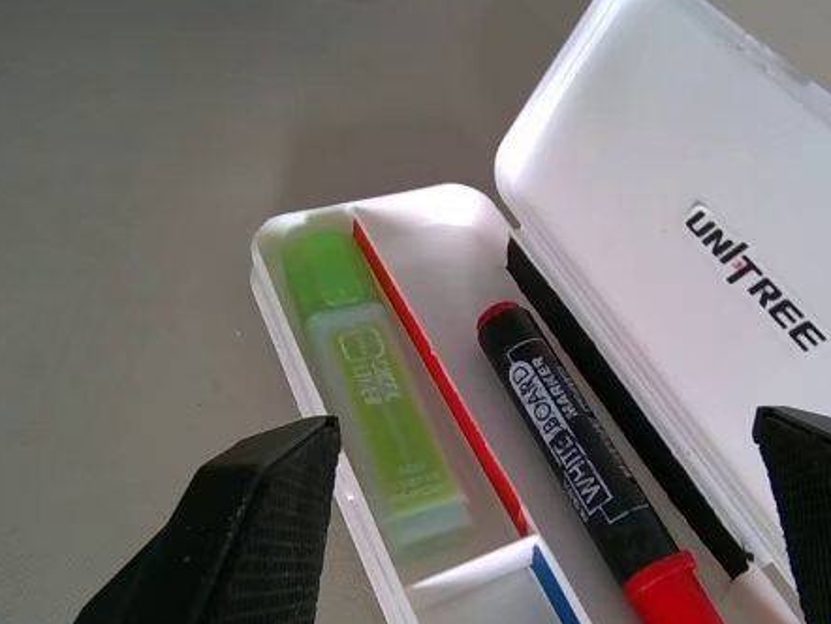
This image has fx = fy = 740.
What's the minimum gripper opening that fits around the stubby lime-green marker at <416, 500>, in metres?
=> About 0.025 metres
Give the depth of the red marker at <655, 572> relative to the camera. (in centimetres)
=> About 18.1 centimetres
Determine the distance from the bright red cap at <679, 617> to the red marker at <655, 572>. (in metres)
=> About 0.012 metres
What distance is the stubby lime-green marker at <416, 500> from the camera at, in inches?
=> About 7.4 inches
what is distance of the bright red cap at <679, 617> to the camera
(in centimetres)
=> About 17.6 centimetres
